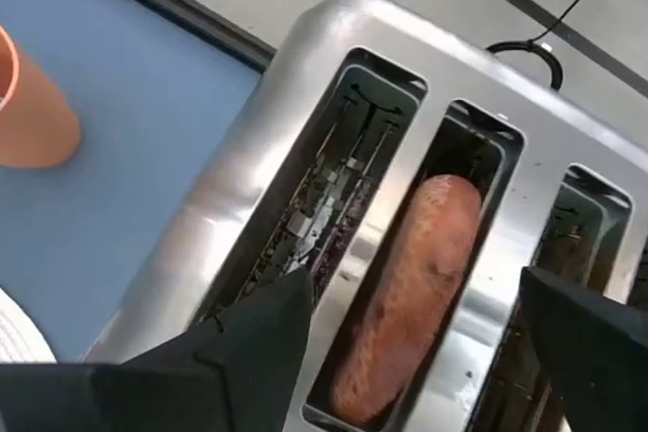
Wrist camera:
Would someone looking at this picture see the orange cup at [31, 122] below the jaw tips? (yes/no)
No
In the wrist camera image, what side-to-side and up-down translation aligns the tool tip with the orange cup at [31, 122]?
0.215m left, then 0.026m up
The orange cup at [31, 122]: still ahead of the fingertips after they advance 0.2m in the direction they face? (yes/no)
No
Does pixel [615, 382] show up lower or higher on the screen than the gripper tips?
Lower
